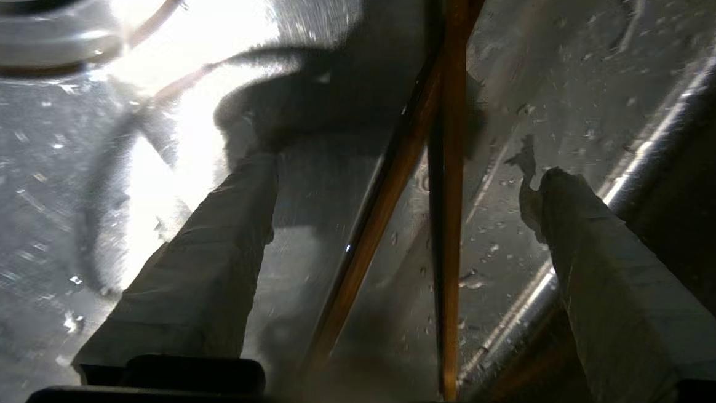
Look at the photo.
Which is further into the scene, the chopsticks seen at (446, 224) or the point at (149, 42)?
The chopsticks seen at (446, 224)
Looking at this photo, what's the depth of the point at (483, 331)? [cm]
20.3 cm
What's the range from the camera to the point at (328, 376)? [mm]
199 mm
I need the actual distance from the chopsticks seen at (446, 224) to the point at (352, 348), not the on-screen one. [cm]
7.9 cm
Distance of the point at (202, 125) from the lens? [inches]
5.6 in
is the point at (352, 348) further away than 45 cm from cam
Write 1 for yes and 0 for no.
0
